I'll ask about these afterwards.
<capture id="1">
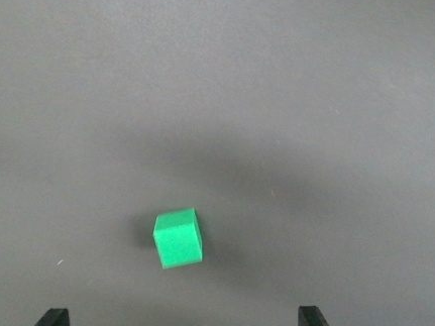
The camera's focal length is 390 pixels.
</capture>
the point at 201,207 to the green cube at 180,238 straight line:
0.041 m
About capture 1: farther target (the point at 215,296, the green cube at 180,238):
the point at 215,296
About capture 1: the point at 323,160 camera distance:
0.347 m
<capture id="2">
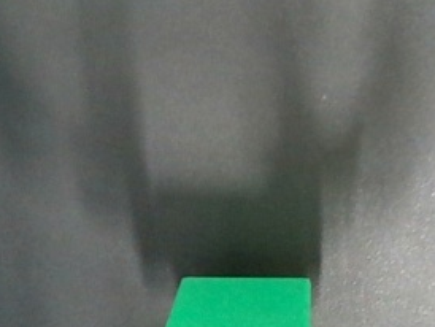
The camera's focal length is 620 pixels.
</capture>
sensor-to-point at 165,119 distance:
0.161 m
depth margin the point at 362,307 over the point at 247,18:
0.027 m
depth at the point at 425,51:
0.142 m
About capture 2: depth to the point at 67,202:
0.177 m
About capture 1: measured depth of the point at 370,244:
0.372 m
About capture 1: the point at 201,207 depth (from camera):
0.353 m
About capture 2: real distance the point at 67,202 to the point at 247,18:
0.073 m
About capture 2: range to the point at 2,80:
0.166 m
